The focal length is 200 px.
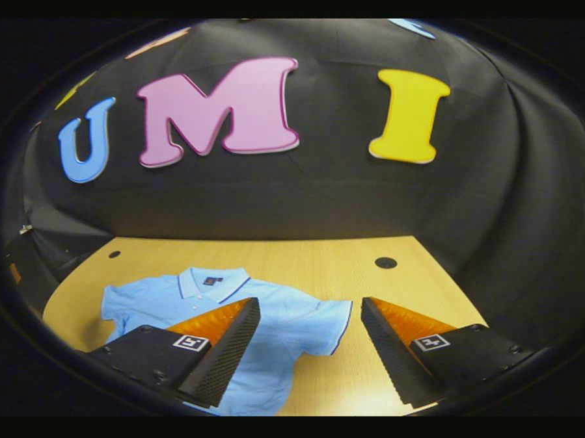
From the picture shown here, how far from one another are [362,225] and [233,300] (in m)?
0.380

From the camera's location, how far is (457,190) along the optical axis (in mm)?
383

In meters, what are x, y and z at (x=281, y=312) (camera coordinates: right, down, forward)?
(-0.023, 0.185, 0.310)

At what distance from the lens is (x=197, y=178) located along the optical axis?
0.415 metres

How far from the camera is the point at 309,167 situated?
39.9cm

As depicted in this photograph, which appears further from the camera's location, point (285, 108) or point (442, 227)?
point (442, 227)

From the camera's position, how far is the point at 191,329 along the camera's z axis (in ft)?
0.271

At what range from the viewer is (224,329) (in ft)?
0.293

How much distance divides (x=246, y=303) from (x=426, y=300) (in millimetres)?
354

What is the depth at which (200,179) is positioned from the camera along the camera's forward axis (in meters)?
0.418

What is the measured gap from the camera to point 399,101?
27.0cm

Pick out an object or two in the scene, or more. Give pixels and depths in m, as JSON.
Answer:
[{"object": "table", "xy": [309, 259], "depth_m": 0.465}]

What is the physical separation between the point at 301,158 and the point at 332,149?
0.219ft

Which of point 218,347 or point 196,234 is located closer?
point 218,347

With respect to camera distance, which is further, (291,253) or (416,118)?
(291,253)

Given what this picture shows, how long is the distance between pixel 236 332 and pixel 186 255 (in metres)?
0.481

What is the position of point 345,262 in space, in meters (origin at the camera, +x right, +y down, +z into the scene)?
(0.124, 0.115, 0.441)

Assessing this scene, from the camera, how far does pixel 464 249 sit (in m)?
0.478
